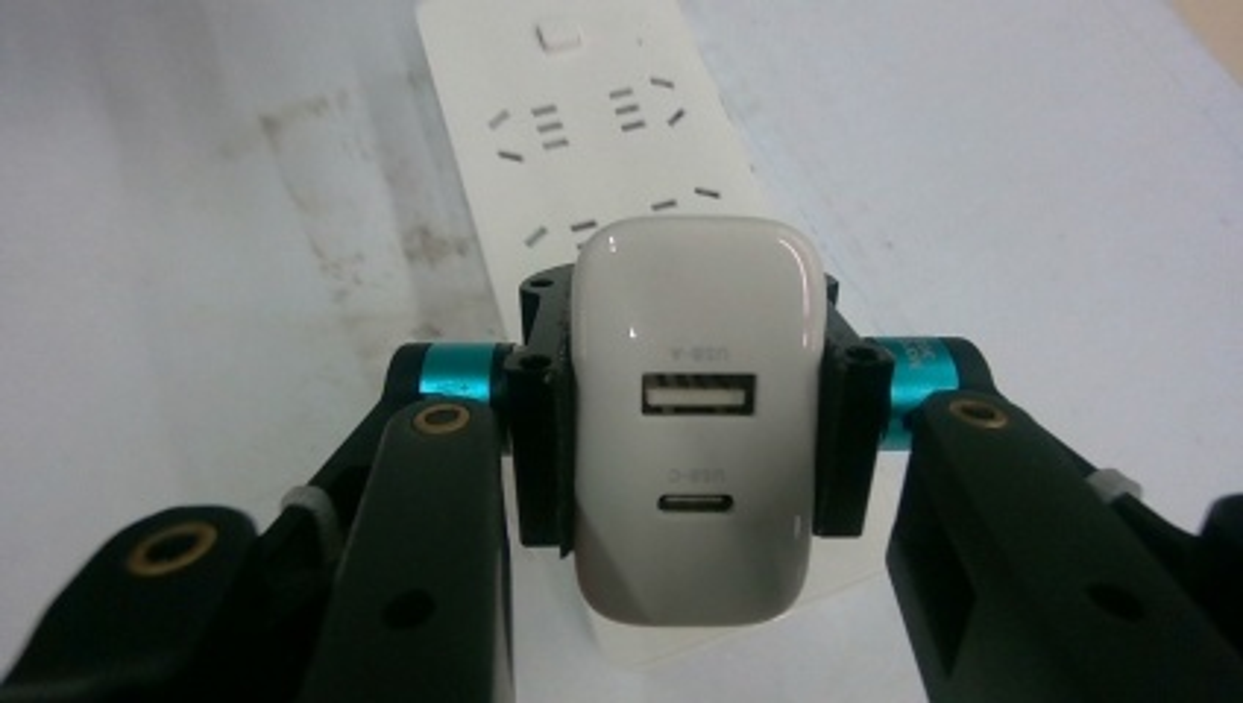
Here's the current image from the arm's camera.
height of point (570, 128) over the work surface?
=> 0.029 m
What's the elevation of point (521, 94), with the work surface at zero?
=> 0.029 m
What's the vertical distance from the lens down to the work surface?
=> 0.193 m
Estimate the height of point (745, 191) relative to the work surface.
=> 0.029 m
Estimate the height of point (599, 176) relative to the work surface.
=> 0.029 m
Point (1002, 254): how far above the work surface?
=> 0.000 m
